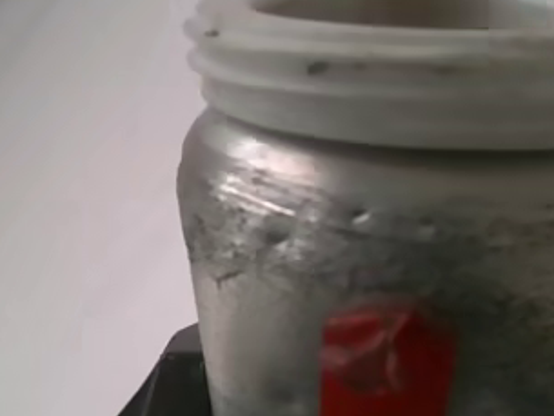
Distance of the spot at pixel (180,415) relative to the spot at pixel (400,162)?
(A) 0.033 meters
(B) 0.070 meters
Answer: (A)
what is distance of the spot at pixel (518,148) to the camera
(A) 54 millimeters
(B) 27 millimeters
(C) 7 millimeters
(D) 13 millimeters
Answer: (A)
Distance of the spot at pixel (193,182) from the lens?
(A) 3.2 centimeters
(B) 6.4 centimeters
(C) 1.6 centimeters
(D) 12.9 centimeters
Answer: (B)
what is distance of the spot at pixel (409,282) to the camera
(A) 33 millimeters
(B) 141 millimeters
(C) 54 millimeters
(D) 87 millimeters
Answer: (C)
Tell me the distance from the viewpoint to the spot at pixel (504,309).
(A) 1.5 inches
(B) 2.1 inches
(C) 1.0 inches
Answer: (B)
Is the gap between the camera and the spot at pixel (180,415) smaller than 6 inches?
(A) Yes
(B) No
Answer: (A)
